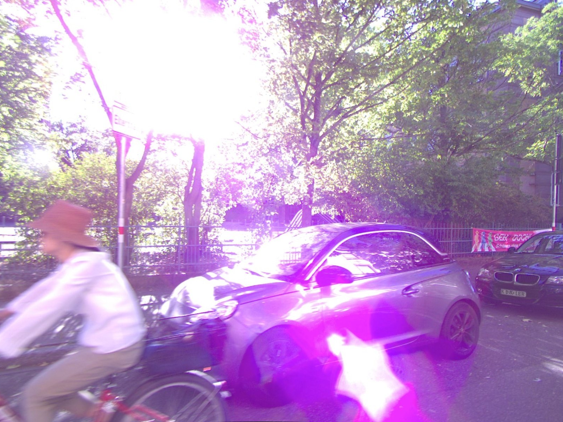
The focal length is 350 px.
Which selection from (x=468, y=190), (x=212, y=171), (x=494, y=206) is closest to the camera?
(x=212, y=171)

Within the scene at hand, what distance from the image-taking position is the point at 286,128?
25.6 ft

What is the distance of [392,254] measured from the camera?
15.7 ft

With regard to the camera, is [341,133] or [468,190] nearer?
[341,133]

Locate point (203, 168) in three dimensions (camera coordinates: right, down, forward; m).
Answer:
(-2.13, -1.10, 9.36)

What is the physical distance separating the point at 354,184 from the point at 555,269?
4.59 metres

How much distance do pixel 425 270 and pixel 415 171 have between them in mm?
6637

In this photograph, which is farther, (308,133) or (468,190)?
(468,190)

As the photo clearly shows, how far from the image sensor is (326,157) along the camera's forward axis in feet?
28.2

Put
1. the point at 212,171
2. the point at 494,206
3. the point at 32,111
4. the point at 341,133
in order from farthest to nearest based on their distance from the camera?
1. the point at 32,111
2. the point at 494,206
3. the point at 341,133
4. the point at 212,171

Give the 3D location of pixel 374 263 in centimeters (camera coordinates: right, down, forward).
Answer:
(102, 56, 387)

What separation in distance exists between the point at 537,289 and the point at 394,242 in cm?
361

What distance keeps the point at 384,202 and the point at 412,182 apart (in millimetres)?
908

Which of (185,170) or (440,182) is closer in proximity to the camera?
(185,170)

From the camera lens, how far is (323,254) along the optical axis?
3236 millimetres

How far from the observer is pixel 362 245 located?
389cm

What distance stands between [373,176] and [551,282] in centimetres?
512

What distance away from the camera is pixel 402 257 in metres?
3.77

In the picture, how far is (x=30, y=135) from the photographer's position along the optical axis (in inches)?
686

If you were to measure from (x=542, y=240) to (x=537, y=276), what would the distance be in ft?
8.72

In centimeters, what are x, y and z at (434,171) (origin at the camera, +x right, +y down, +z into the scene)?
(401, -101, 935)

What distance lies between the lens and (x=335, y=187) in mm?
9814

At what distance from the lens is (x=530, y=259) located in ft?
19.8
